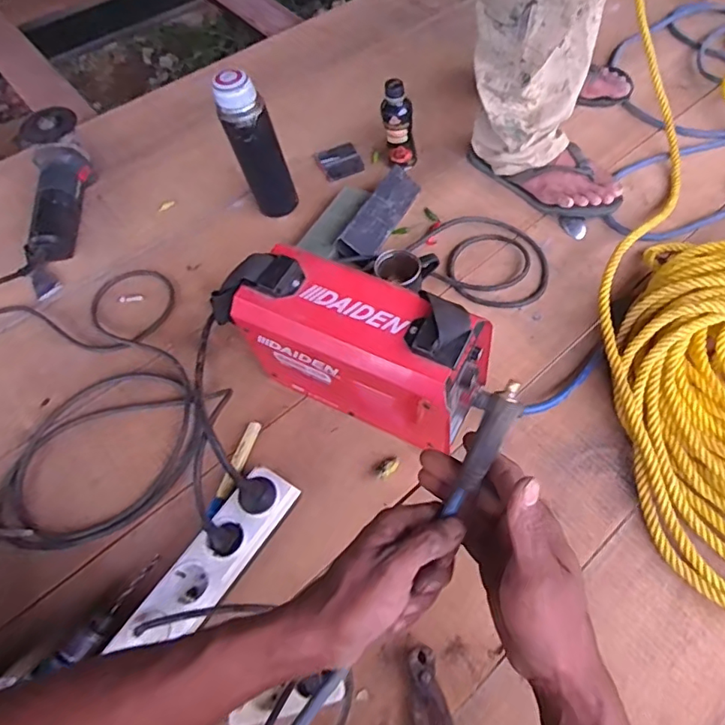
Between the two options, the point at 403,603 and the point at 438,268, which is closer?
the point at 403,603

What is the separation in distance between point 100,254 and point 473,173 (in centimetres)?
61.1

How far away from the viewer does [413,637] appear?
0.558 metres

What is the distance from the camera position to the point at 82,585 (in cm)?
64.9

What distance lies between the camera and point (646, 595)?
532 millimetres

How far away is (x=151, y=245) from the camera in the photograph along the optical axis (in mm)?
896

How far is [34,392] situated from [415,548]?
641 millimetres

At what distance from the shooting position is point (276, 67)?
1106mm

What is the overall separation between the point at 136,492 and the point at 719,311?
2.442 feet

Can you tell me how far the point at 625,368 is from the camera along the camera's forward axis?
2.028 ft

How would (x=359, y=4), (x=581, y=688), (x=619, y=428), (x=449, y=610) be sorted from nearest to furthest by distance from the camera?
(x=581, y=688), (x=449, y=610), (x=619, y=428), (x=359, y=4)

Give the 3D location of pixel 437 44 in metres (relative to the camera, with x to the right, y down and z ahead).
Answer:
(0.167, -0.686, 1.099)

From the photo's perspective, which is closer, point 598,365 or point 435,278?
point 598,365

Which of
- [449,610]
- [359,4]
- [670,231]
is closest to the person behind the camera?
[449,610]

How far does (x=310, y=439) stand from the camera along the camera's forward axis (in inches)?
26.88

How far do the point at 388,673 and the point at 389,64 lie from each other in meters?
1.065

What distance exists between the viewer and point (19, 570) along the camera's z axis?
65.3 cm

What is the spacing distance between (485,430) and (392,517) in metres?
0.089

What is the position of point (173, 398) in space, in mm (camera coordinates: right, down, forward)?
(-237, 45, 743)

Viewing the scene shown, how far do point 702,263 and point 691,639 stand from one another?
44.9cm

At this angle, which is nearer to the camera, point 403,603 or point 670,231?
point 403,603

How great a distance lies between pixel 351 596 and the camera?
33.7 centimetres

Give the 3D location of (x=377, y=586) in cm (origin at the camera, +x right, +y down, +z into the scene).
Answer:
(1.3, 13.8, 33.4)
